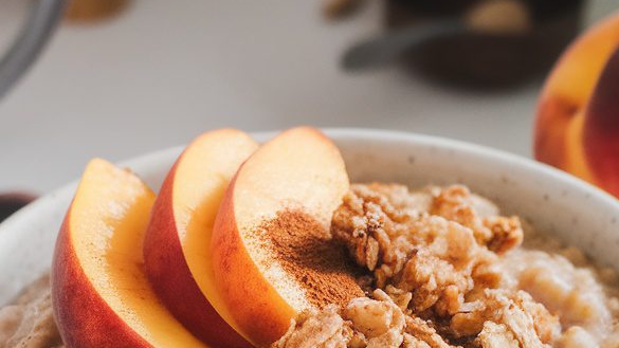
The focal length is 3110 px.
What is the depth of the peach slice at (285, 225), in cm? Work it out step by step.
Edges: (277, 134), (277, 340)
Real span ≈ 5.5 cm
Span in the image = 340 - 134 = 206 px
Distance = focal length × real span / span in the image = 3110 × 5.5 / 206 = 83.0 cm
